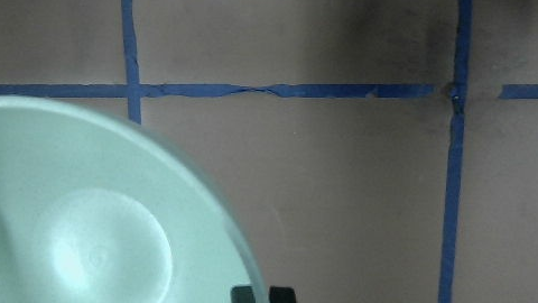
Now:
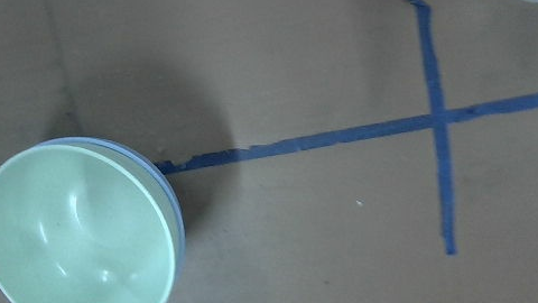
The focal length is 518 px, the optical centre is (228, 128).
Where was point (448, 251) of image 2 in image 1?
hidden
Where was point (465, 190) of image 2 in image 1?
hidden
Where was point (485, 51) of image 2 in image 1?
[177, 36]
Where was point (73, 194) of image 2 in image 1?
out of view
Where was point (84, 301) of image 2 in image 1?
out of view
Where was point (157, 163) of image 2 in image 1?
out of view
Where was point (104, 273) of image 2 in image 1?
out of view
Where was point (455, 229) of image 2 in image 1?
hidden
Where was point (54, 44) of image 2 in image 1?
out of view
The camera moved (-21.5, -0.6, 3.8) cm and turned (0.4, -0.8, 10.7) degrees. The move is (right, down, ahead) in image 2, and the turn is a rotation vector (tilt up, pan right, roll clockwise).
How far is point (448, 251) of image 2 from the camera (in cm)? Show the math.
In image 1: hidden, so can't triangulate
Depth ~ 37.2 cm
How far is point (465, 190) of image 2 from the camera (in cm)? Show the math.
In image 1: hidden, so can't triangulate
Depth ~ 36.2 cm
